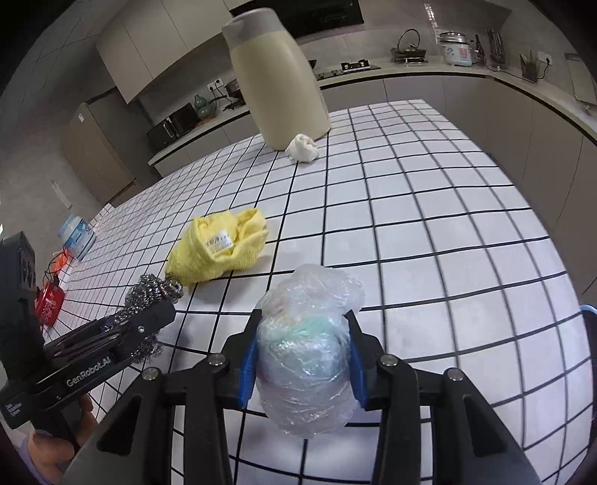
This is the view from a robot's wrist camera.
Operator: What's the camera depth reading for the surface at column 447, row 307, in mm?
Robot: approx. 126 millimeters
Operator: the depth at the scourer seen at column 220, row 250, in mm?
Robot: approx. 176 millimeters
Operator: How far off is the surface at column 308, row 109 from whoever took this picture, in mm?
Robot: approx. 311 millimeters
